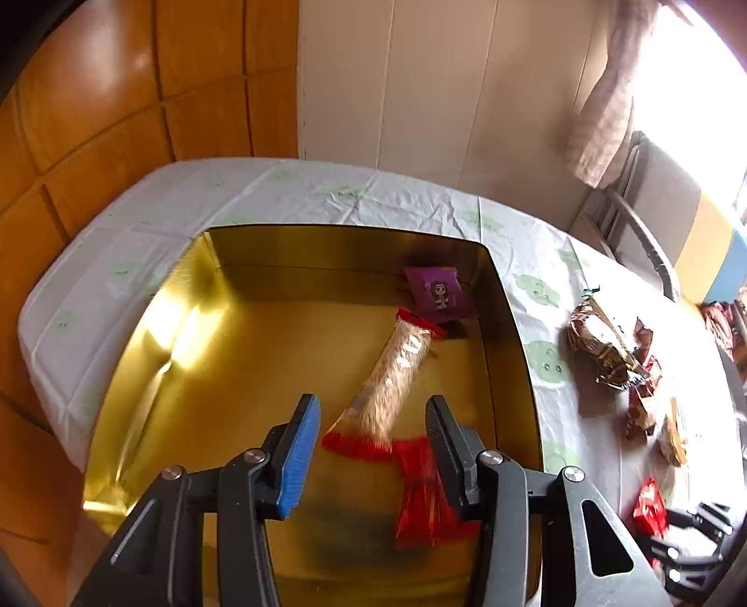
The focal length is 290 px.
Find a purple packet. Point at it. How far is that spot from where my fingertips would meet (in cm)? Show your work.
Where the fingertips would meet: pixel (370, 401), depth: about 13.1 cm
Purple packet: pixel (439, 296), depth: about 23.0 cm
Ahead = object depth - fingertip depth = 23.0 - 13.1 = 9.9 cm
Right of the fingertips: about 5.6 cm
Down from the fingertips: about -5.9 cm
Straight-line distance = sqrt(ahead^2 + right^2 + down^2) = sqrt(9.9^2 + 5.6^2 + (-5.9)^2) = 12.8 cm
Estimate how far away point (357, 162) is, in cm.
122.7
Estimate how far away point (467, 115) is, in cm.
89.9
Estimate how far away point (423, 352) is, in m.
0.207
